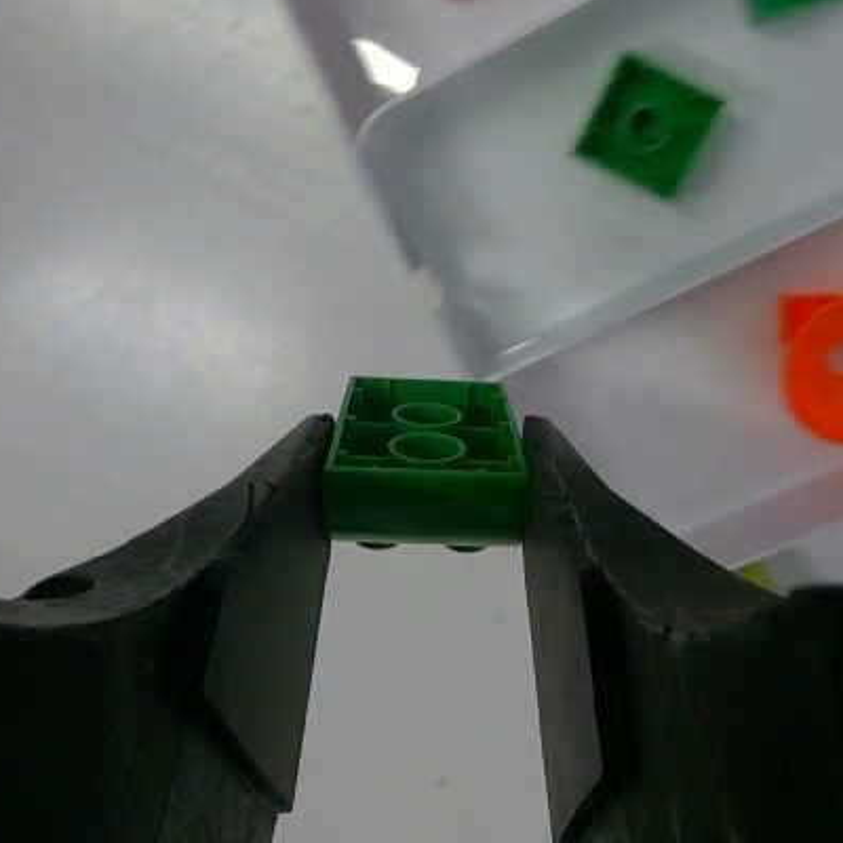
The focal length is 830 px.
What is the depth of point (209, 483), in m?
0.290
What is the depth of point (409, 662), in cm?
29.3
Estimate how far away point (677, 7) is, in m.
0.239
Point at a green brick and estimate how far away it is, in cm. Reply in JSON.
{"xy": [648, 127], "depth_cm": 22.8}
